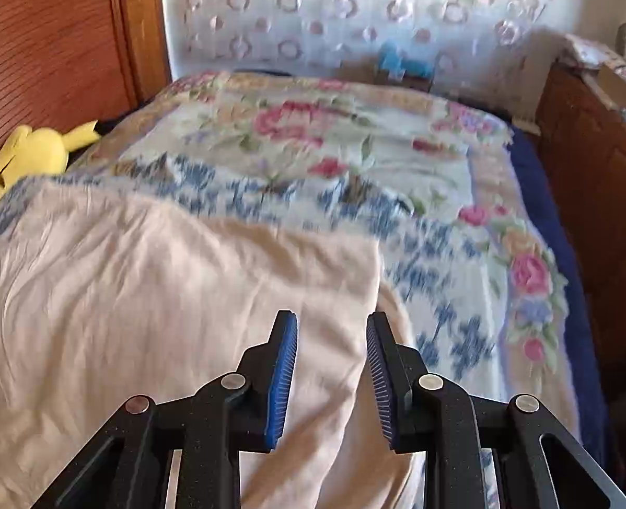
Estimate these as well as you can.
Q1. Depth to the spot at pixel 524,5, please.
A) 108 cm
B) 525 cm
C) 310 cm
D) 183 cm
A1. A

Q2. how far apart the spot at pixel 553,269 and the spot at pixel 192,475
A) 38 cm
B) 83 cm
A2. B

Q3. The spot at pixel 192,475 and the spot at pixel 553,269: which one is nearer to the camera?
A) the spot at pixel 553,269
B) the spot at pixel 192,475
A3. B

Q4. How far is the spot at pixel 458,115 from where the picture was taken?
A) 197 cm
B) 106 cm
C) 57 cm
D) 365 cm
A4. B

Q5. How far away from the viewer does the spot at pixel 335,66 sit?
A) 347 cm
B) 173 cm
A5. B

Q6. Compute the depth of the spot at pixel 468,166 in camera coordinates.
A) 86 cm
B) 177 cm
C) 123 cm
A6. A

Q7. How far does the spot at pixel 377,60 lie from the point of view of this shot?
A) 164 cm
B) 82 cm
C) 21 cm
D) 41 cm
A7. A

